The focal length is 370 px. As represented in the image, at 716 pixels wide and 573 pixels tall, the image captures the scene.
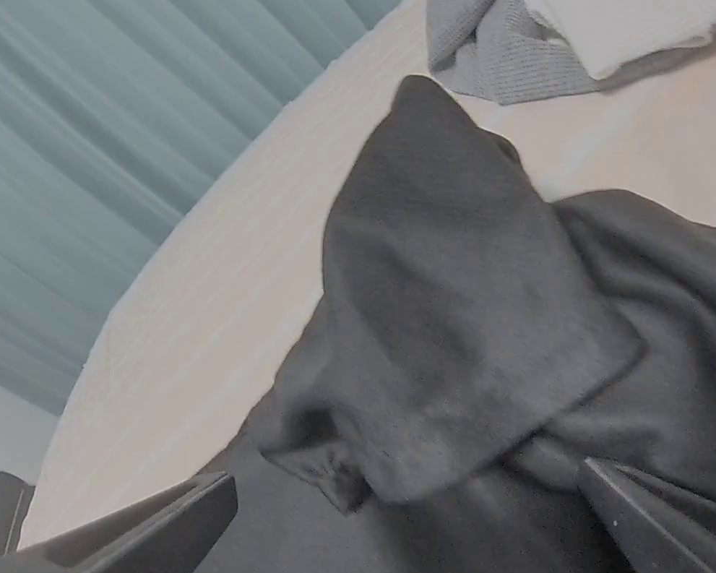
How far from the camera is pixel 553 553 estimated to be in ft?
0.214

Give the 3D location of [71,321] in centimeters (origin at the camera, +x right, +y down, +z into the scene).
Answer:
(-138.1, 16.1, 156.5)

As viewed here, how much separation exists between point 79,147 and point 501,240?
1604 millimetres

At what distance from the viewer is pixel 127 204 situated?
1331mm

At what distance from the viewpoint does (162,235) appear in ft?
4.691

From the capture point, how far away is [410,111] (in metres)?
0.097

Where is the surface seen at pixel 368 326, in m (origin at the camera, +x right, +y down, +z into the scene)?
(0.003, 0.010, 0.095)

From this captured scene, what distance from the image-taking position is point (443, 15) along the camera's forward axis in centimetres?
21.2

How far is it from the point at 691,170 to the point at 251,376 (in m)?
0.227

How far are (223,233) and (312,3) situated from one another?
1.024 m

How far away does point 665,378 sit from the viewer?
0.217ft

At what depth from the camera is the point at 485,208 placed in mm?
92

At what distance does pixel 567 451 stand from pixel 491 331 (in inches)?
1.36

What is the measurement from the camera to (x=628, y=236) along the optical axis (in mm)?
86

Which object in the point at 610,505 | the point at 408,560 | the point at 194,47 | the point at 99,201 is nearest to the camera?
the point at 610,505

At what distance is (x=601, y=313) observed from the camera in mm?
78

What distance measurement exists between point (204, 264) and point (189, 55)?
1.026 metres

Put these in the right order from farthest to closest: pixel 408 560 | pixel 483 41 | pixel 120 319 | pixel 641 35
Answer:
1. pixel 120 319
2. pixel 483 41
3. pixel 641 35
4. pixel 408 560

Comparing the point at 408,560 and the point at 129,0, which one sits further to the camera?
the point at 129,0

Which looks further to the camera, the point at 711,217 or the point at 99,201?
the point at 99,201

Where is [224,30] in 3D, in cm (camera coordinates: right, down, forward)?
(-45.6, -83.5, 106.5)

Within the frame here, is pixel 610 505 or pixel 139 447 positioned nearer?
pixel 610 505

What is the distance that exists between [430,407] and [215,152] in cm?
142.0
